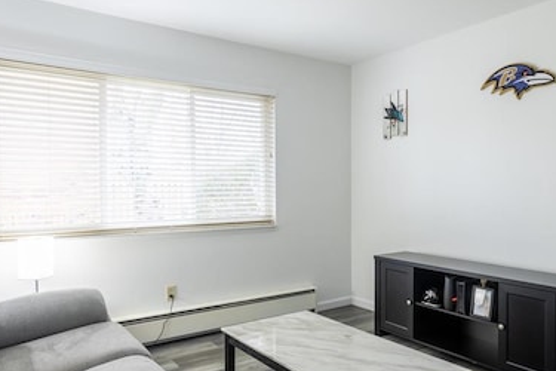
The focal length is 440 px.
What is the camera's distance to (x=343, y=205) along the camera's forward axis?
14.9 feet

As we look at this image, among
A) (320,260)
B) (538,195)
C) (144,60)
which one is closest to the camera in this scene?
(538,195)

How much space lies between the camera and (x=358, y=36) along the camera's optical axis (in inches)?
146

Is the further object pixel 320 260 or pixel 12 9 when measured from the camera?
pixel 320 260

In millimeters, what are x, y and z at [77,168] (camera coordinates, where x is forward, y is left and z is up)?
(3287, 1406, 115)

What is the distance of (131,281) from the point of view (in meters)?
3.43

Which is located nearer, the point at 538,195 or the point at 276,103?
the point at 538,195

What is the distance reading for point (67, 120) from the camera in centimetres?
326

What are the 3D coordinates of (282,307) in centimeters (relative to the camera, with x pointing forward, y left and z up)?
(402, -5, -112)

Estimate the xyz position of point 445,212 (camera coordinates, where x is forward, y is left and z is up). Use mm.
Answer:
(3615, -1417, -232)

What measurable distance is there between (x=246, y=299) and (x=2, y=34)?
261 cm

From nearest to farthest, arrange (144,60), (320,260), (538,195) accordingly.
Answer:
1. (538,195)
2. (144,60)
3. (320,260)

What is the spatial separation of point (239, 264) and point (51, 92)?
1933 millimetres

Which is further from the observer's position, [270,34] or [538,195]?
[270,34]

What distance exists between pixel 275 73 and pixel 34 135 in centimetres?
200

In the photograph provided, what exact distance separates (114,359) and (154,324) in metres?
1.38

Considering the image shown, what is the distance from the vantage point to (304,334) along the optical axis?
244 cm

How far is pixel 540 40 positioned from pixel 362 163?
194 centimetres

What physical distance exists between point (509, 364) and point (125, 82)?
3308 mm

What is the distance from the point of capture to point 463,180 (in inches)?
137

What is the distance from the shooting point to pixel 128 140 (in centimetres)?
347

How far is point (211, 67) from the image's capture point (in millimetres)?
3792

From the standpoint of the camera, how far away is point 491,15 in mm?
3206
